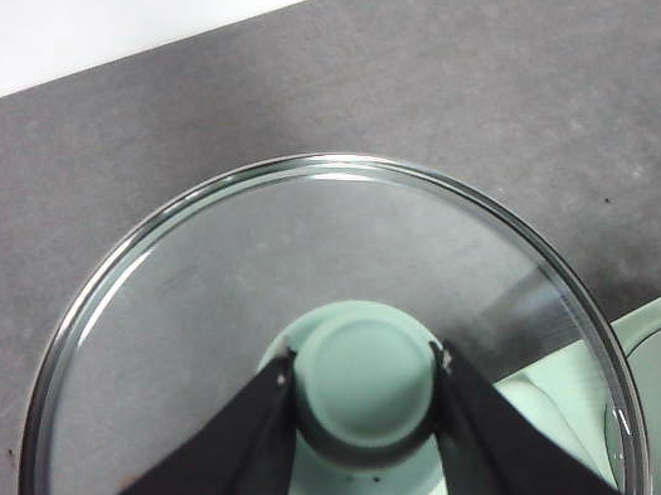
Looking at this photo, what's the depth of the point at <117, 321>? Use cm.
34.5 centimetres
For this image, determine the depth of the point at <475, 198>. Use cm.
17.7 centimetres
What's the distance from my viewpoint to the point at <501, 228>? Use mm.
175 millimetres
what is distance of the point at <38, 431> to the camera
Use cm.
14.7 centimetres
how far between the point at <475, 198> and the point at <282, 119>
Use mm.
320 millimetres
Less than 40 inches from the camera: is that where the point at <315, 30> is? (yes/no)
yes
